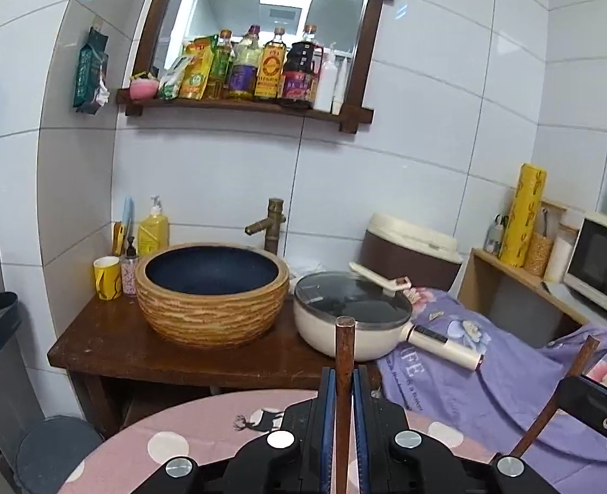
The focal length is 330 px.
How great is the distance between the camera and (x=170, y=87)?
2.572ft

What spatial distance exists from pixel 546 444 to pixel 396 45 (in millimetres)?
1184

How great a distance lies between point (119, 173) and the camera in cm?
91.8

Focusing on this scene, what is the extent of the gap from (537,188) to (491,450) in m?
0.830

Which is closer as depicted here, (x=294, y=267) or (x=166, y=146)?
(x=166, y=146)

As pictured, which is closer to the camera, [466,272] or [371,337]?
[371,337]

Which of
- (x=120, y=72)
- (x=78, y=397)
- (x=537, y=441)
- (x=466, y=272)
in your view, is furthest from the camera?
(x=466, y=272)

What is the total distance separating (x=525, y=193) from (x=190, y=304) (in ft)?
3.419

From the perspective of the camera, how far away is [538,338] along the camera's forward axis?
0.908 m

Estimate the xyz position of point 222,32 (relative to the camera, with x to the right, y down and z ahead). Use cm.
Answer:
(-24.6, -61.1, 77.4)

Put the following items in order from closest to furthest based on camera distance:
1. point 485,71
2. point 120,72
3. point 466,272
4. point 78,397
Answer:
1. point 78,397
2. point 120,72
3. point 485,71
4. point 466,272

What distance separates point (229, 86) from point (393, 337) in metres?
0.769

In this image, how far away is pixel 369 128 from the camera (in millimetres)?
978

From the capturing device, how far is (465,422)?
1.976ft

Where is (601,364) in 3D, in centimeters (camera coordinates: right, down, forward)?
(67.6, 24.7, 48.7)

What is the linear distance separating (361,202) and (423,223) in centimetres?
24.0

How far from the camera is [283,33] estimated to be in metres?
0.806

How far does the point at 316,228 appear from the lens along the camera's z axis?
105.5 cm

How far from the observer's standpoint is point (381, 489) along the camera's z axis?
5.7cm

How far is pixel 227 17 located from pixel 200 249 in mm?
734

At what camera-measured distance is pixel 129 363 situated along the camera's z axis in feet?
1.974

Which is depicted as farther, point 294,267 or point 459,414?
point 294,267

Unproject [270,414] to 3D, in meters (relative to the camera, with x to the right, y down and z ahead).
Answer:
(-0.065, 0.292, 0.528)
